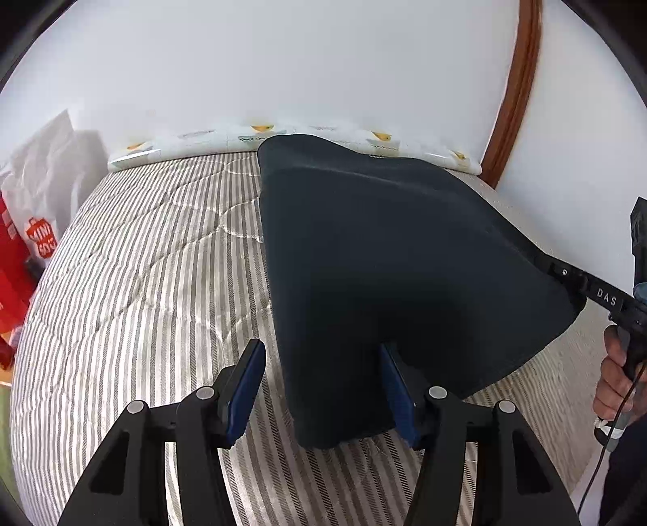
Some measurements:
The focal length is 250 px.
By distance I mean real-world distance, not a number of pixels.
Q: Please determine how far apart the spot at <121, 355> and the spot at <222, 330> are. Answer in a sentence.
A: I'd say 8.4 centimetres.
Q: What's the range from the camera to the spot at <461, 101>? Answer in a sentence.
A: It's roughly 43.1 centimetres from the lens.
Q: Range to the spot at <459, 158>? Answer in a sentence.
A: I'd estimate 50.0 centimetres.
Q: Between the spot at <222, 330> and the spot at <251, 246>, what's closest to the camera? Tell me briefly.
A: Should be the spot at <222, 330>.
